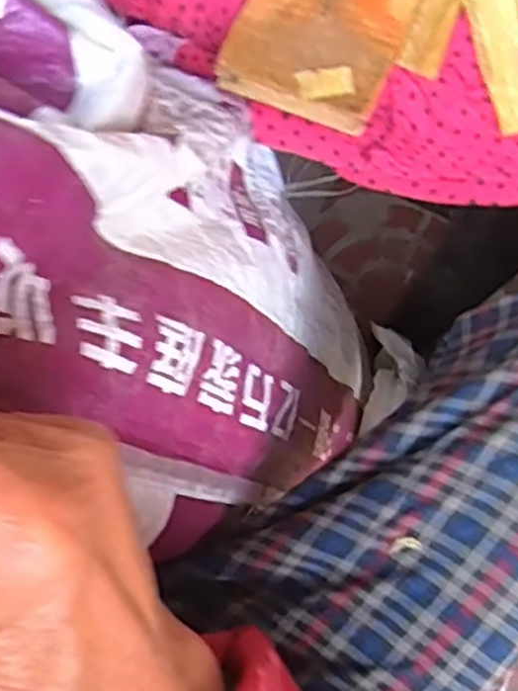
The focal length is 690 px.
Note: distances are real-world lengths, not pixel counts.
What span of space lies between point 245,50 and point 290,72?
24mm

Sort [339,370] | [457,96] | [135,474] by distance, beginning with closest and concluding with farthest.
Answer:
[135,474]
[457,96]
[339,370]

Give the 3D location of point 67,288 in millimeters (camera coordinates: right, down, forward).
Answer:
(-73, -22, 262)

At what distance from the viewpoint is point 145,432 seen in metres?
0.294

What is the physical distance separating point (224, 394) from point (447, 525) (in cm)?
12.1

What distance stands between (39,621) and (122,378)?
0.141m

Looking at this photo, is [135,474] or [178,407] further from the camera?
[178,407]

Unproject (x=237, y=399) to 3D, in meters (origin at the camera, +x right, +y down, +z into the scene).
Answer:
(-0.011, 0.028, 0.355)

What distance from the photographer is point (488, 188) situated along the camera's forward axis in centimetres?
38.6

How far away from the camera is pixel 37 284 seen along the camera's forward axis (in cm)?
24.7

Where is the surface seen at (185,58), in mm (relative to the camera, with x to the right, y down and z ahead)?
(-43, -165, 404)

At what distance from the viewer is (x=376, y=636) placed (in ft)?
1.015

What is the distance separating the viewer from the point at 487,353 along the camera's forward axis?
349 mm

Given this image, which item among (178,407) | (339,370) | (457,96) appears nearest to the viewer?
(178,407)

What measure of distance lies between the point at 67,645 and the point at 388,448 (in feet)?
0.733

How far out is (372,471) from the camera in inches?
13.52

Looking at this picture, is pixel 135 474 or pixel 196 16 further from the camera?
pixel 196 16

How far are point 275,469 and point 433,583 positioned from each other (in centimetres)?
12.9

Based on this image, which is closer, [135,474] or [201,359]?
[135,474]

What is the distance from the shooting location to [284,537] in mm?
334

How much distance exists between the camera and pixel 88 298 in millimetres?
265

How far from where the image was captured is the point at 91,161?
0.683ft

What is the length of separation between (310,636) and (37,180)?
0.773 ft
